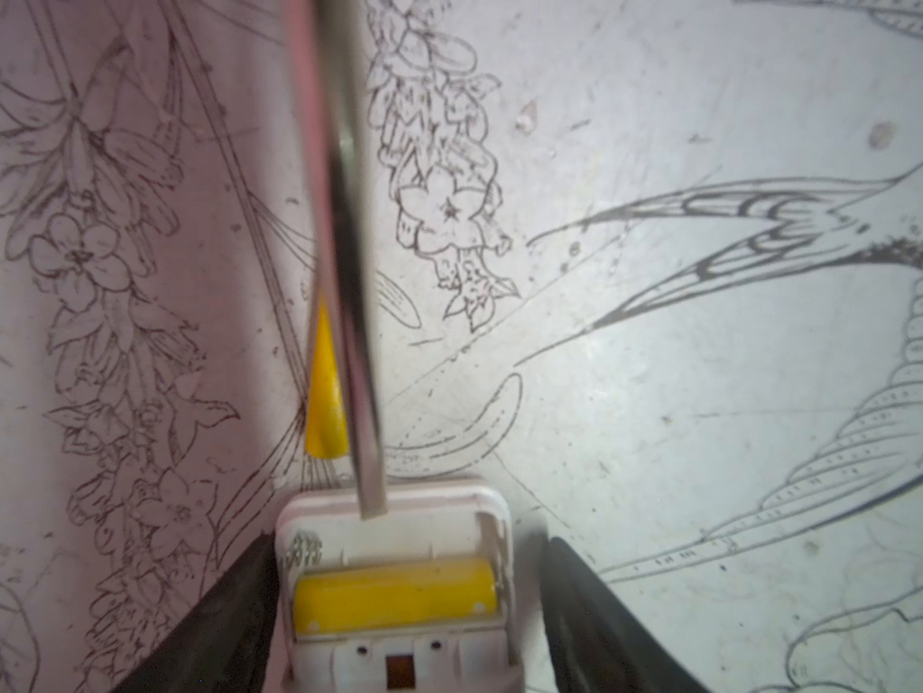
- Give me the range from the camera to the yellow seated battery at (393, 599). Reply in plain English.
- Its depth is about 8 cm.
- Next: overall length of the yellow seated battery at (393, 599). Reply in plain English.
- 4 cm or so.
